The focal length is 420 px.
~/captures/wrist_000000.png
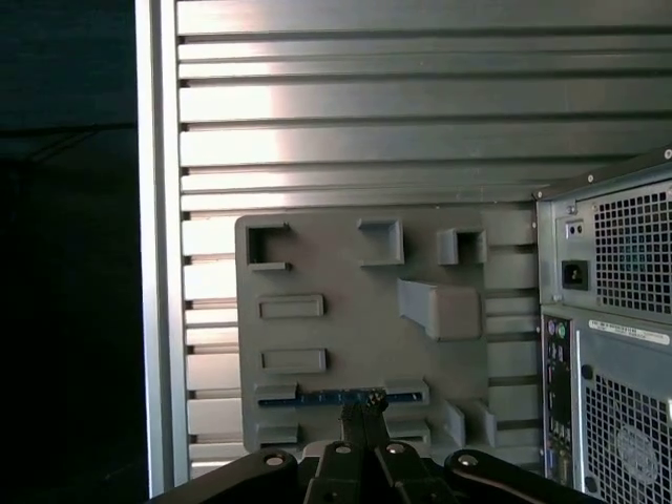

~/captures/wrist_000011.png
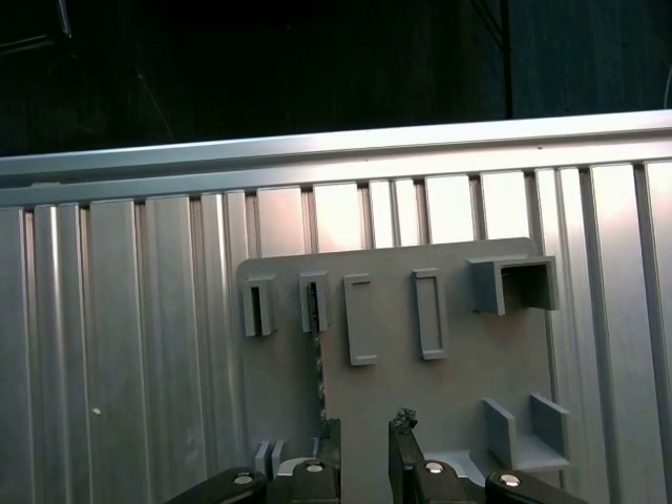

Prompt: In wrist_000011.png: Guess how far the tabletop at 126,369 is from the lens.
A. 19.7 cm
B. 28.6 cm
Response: B.

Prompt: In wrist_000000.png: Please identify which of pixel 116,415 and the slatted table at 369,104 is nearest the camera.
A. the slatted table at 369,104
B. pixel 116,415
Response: A.

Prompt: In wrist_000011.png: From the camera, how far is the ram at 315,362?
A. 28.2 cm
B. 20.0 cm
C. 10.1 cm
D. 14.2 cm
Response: A.

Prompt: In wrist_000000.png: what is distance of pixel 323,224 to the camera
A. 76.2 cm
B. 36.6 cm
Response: B.

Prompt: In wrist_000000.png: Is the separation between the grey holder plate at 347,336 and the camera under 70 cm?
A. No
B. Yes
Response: B.

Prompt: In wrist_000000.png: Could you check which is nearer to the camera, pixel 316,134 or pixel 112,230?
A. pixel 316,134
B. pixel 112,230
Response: A.

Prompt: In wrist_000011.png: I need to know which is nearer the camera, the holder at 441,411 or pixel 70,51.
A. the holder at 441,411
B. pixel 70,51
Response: A.

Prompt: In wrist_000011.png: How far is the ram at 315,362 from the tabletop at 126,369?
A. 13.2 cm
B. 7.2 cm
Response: A.

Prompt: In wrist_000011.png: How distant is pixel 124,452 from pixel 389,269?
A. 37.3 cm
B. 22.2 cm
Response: B.

